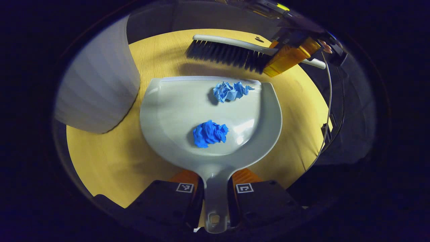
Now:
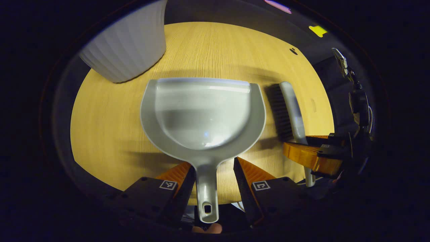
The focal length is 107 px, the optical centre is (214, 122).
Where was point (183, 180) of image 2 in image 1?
on the gripper
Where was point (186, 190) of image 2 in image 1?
on the gripper
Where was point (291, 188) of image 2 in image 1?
on the gripper
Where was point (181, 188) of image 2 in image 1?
on the gripper
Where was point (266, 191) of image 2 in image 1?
on the gripper
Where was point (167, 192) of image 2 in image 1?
on the gripper
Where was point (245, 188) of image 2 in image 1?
on the gripper
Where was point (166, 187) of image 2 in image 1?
on the gripper
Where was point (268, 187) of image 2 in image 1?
on the gripper
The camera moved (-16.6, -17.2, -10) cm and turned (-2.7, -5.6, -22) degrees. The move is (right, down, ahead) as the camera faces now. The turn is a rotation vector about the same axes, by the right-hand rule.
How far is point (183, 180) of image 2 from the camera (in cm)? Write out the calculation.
In image 1: it moves with the camera, so can't triangulate
Estimated depth ≈ 8.5 cm
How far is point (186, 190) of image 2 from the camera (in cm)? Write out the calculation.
In image 1: it moves with the camera, so can't triangulate
Estimated depth ≈ 8.3 cm
